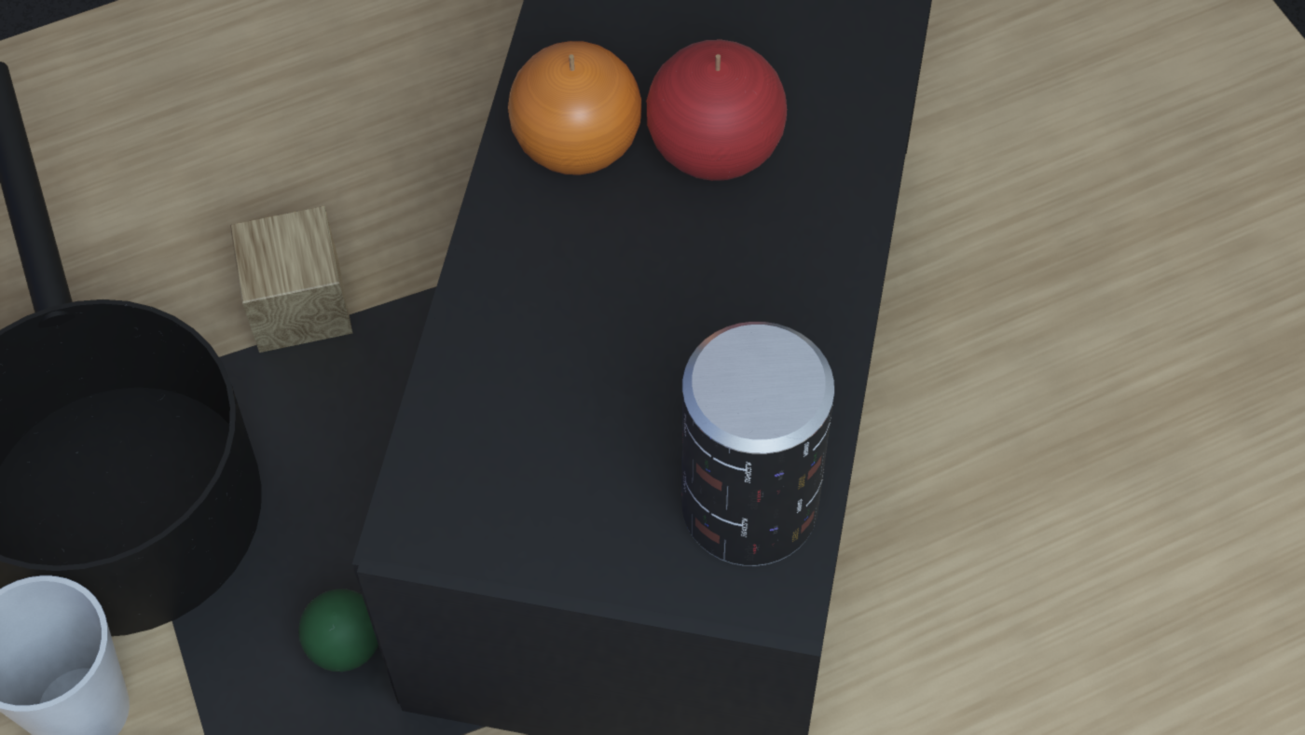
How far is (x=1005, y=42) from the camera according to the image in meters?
1.35

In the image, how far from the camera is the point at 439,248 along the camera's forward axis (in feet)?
4.17

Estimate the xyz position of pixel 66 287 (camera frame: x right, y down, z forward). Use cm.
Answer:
(-33.8, -4.6, 115.1)

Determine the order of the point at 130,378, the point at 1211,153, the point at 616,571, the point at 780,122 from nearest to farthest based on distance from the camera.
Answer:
the point at 616,571 → the point at 780,122 → the point at 130,378 → the point at 1211,153

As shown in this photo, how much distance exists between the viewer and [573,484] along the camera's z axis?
0.98m

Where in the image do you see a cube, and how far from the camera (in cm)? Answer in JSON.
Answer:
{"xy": [290, 279], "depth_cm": 119.0}

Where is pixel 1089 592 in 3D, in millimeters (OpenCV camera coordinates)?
(251, 129, 1147)

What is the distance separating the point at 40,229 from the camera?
1.16 meters

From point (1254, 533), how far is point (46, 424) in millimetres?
720

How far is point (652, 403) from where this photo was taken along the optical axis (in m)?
1.00

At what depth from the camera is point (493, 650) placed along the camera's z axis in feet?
3.30

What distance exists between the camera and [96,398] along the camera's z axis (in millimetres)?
1212

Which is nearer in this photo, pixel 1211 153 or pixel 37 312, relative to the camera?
pixel 37 312

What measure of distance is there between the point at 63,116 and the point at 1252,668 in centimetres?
82.9

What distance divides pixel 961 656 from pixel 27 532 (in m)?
0.55

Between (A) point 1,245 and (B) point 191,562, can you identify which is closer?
(B) point 191,562

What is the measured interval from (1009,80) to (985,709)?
447mm

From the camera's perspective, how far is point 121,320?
1.15 metres

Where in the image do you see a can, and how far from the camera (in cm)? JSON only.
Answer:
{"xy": [754, 441], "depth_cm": 85.1}
